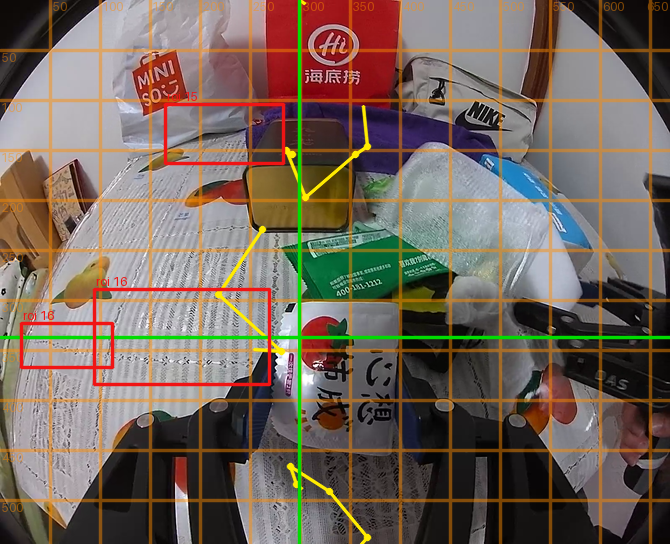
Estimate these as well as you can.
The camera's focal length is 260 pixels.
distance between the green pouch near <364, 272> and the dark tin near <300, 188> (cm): 8.3
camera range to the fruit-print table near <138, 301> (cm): 15.4
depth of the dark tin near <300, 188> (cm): 17.3
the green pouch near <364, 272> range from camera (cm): 13.7
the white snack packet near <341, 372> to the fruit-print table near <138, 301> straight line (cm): 16.1
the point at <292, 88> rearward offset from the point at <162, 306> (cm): 19.4
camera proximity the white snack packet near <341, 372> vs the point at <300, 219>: white snack packet near <341, 372>
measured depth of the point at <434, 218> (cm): 14.6
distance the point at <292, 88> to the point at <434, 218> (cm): 39.6
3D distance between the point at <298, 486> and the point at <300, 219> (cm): 18.2
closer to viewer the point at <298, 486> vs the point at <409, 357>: point at <298, 486>
